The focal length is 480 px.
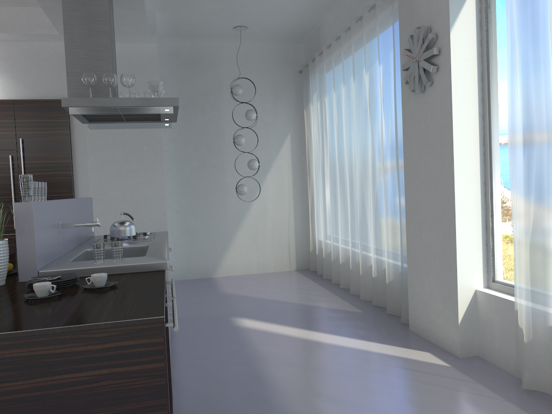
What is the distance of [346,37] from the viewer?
18.0 feet

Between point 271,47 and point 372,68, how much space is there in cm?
283

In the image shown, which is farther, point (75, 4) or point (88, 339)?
point (75, 4)

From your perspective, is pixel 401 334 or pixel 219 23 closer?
pixel 401 334

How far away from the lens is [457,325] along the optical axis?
352 cm

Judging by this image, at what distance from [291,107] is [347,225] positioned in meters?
2.42

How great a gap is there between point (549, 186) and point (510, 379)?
130 cm

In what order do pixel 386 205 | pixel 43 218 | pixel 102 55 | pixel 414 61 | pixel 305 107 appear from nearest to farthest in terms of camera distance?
pixel 43 218, pixel 414 61, pixel 102 55, pixel 386 205, pixel 305 107

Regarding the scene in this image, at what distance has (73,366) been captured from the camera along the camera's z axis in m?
1.74

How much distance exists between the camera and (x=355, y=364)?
3489 mm

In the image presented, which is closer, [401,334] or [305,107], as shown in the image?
[401,334]

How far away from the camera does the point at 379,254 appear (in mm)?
4948

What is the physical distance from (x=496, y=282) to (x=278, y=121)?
4.58 metres

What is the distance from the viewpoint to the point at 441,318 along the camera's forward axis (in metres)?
3.73

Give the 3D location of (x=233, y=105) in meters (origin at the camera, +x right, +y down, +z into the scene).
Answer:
(-0.64, -1.53, 7.19)

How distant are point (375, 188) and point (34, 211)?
3274 millimetres

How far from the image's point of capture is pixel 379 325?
442 cm

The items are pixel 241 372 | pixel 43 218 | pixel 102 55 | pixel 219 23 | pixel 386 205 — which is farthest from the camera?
pixel 219 23

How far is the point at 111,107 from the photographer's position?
12.7ft

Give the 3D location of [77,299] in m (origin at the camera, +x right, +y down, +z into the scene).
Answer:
(-0.90, 0.42, 2.17)

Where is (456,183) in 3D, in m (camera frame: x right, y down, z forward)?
(1.31, -0.17, 3.47)

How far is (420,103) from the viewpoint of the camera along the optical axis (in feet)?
12.7

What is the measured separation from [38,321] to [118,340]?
0.33 metres
